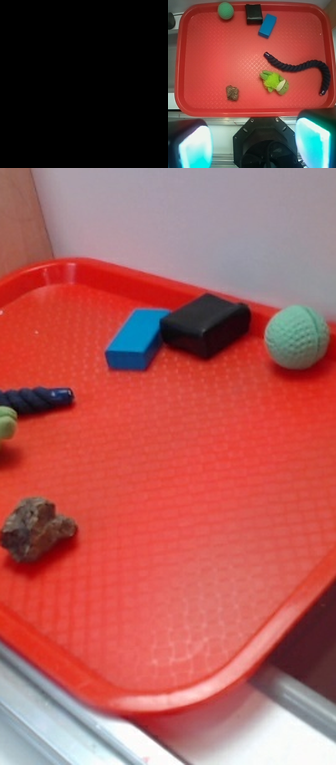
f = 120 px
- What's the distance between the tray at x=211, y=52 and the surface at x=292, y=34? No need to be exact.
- 22 cm
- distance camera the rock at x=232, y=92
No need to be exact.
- 27 cm
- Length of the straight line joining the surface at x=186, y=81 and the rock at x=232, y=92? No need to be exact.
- 13 cm
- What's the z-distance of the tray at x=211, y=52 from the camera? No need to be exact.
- 30 cm
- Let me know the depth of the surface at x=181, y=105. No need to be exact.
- 27 cm
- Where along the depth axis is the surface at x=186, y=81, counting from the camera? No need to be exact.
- 29 cm
